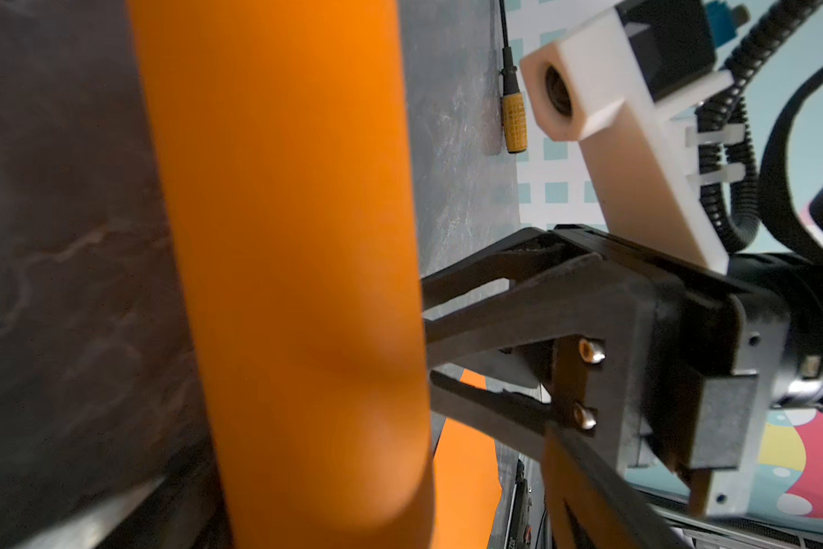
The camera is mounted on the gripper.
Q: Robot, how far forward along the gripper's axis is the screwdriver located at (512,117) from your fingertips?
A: I'd say 0.330 meters.
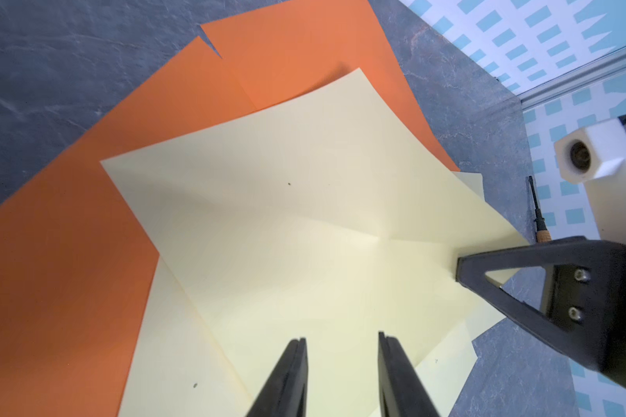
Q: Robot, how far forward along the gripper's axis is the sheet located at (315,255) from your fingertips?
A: I'd say 0.093 meters.
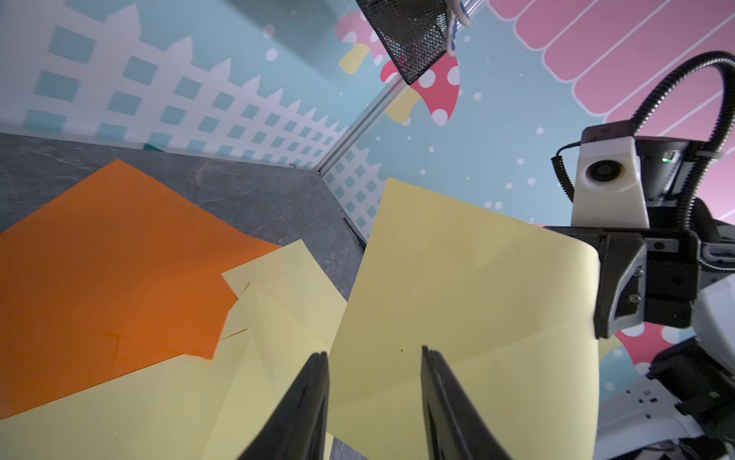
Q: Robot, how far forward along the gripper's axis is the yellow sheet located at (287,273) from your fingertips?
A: I'd say 0.289 meters.
